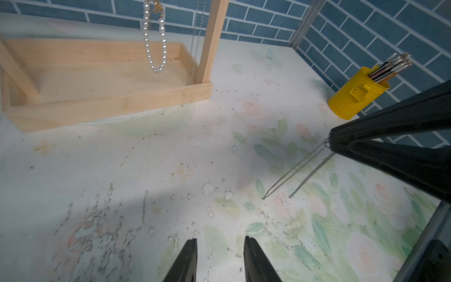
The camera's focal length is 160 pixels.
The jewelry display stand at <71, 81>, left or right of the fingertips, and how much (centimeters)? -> left: 26cm
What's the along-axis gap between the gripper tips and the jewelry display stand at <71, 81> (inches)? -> approx. 9in
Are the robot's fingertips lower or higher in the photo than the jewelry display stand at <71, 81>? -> lower
